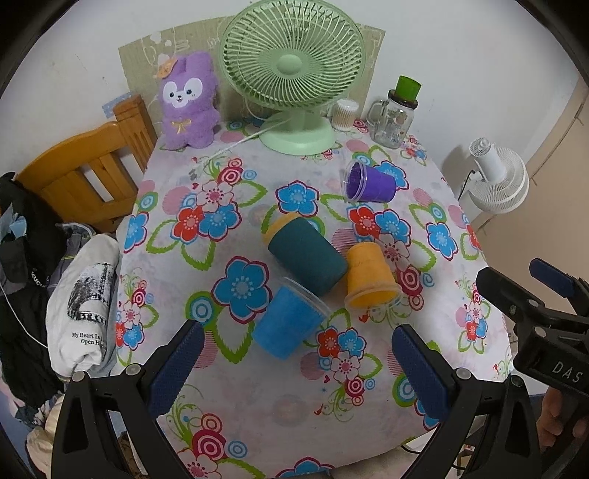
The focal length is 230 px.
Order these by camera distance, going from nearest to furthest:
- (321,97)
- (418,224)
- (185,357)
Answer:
(185,357), (321,97), (418,224)

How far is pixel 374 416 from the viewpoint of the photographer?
0.242m

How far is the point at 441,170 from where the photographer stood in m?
0.780

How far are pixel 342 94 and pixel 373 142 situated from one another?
0.229 meters

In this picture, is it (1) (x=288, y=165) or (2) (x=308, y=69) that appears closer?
(2) (x=308, y=69)

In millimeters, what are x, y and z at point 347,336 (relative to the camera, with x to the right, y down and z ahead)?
(70, 109, 293)

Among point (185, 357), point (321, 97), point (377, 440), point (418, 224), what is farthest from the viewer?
point (418, 224)

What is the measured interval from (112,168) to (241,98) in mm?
418

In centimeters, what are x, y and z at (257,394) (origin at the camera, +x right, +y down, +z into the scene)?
(-5.0, 17.7, 25.1)

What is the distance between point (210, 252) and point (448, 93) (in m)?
0.788

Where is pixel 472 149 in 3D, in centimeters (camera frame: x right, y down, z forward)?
(60.5, -36.9, 53.1)

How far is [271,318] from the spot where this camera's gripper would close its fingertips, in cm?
12.0

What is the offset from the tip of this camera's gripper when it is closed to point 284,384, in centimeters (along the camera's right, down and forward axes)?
(-1.6, 13.0, 12.9)

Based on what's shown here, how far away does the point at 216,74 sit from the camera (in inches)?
13.84

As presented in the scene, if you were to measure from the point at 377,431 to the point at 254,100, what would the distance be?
546mm

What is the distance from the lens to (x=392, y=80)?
0.425 meters

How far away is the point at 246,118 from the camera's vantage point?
1.622 ft

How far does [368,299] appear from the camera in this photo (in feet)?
0.944

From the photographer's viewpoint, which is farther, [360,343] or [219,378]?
[360,343]

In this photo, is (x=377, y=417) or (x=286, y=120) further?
(x=286, y=120)

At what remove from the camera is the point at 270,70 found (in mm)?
238

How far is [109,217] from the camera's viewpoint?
605 mm

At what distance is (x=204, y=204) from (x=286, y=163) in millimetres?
179

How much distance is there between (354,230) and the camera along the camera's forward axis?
0.365m

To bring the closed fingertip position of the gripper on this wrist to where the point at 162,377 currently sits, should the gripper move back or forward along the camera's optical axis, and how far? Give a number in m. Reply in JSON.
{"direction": "back", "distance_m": 0.064}

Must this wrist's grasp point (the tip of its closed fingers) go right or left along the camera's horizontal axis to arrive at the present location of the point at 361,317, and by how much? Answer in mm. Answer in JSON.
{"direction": "right", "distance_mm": 93}

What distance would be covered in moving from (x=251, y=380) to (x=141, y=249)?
0.278 meters
